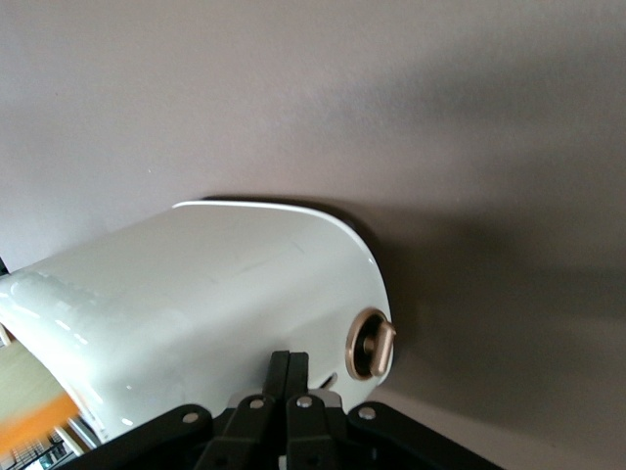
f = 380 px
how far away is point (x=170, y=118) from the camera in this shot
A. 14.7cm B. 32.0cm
B.
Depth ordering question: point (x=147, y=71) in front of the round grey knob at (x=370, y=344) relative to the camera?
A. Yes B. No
B.
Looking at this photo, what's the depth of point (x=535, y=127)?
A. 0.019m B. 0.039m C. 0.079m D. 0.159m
D.
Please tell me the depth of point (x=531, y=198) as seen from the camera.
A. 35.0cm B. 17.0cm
B.
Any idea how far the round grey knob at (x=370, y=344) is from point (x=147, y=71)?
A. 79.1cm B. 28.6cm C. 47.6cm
B.
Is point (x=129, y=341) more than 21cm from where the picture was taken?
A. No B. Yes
A.
